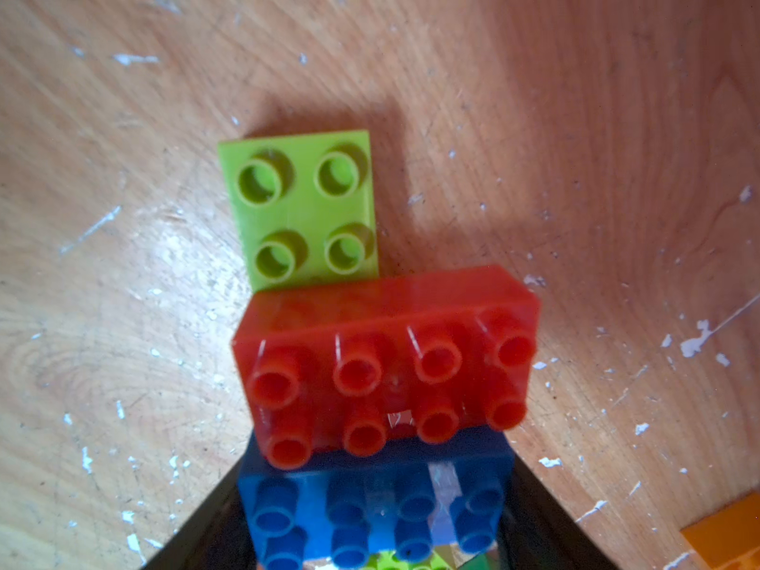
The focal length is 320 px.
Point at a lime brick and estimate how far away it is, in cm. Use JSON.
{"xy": [299, 181], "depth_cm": 7.1}
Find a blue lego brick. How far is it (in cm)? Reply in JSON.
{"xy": [439, 491], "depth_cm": 7.6}
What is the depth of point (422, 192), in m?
0.094
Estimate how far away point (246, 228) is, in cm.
7.3
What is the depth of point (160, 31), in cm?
7.2
